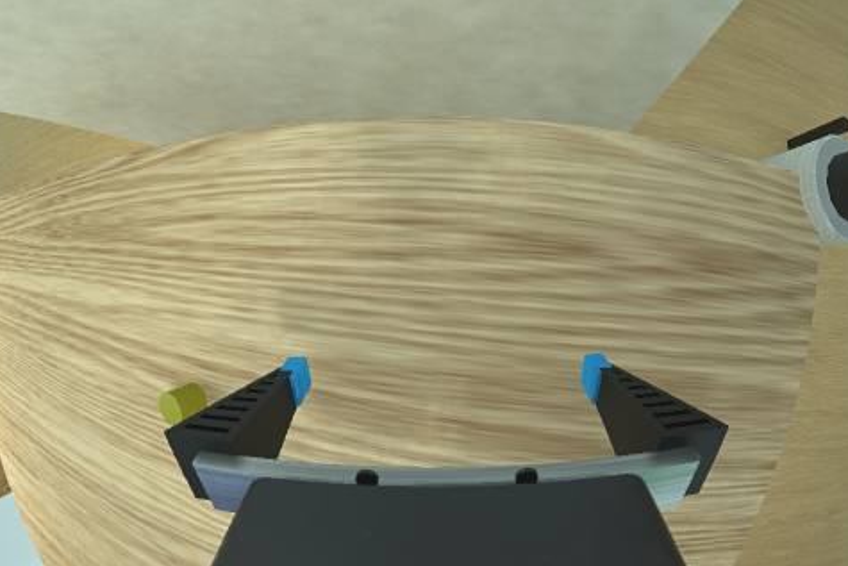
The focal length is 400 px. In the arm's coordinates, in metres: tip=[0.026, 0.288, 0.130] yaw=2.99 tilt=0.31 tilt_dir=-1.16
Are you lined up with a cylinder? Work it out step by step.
Cylinder: at (182, 402)
Going straight down, the gripper lands at: (479, 318)
Offset right in the picture ≈ -0.258 m
Offset up in the picture ≈ -0.077 m
Picture right, in the arm's axes = (cos(yaw), sin(yaw)) = (cos(2.99), sin(2.99)) = (-0.989, 0.151)
Picture up, in the arm's axes = (-sin(yaw), cos(yaw)) = (-0.151, -0.989)
Move = offset right × picture right + offset up × picture up = -0.258 × (-0.989, 0.151) + (-0.077) × (-0.151, -0.989) = (0.267, 0.037) m
New position = tip + move = (0.026, 0.288) + (0.267, 0.037) = (0.293, 0.325) m
Length of the move = √(0.267² + 0.037²) = 0.270 m
Lined up (within 0.02 m)? 0.270 ≥ 0.02, so no
